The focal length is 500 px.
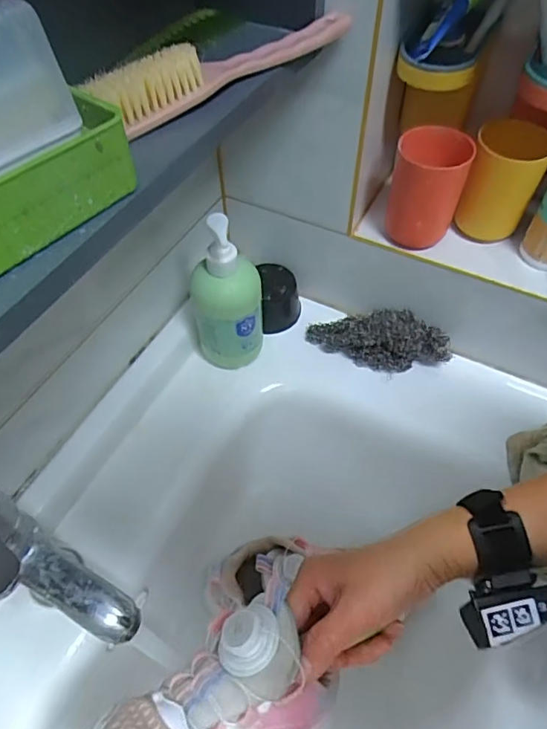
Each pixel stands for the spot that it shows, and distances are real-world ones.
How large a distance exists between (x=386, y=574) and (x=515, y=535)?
0.296 ft

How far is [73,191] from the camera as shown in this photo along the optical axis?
24.2cm

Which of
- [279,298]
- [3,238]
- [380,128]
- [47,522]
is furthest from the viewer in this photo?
[279,298]

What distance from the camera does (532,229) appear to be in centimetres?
48.3

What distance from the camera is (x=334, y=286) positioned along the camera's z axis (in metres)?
0.610

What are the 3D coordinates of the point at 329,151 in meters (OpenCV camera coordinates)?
(0.055, -0.209, 0.490)

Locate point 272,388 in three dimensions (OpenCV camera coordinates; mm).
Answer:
(-1, 27, 584)

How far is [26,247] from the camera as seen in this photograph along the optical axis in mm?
239

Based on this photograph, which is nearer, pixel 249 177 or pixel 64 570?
pixel 64 570

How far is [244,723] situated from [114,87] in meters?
0.389

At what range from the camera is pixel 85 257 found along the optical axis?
0.256 metres

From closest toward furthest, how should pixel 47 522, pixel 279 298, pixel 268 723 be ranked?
pixel 268 723 < pixel 47 522 < pixel 279 298

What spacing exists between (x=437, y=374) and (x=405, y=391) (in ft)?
0.136

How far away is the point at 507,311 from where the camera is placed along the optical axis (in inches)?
20.18

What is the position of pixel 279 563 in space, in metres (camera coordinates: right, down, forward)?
(0.006, 0.197, 0.502)

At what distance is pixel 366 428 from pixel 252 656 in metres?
0.297

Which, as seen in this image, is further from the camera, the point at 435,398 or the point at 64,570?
the point at 435,398

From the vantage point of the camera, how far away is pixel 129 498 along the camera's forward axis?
514 millimetres

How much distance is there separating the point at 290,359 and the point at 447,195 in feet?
0.794

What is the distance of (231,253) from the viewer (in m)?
0.464

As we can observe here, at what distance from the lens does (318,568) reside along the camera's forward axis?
0.354 meters

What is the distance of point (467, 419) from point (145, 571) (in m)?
0.369

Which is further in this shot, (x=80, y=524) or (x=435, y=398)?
(x=435, y=398)
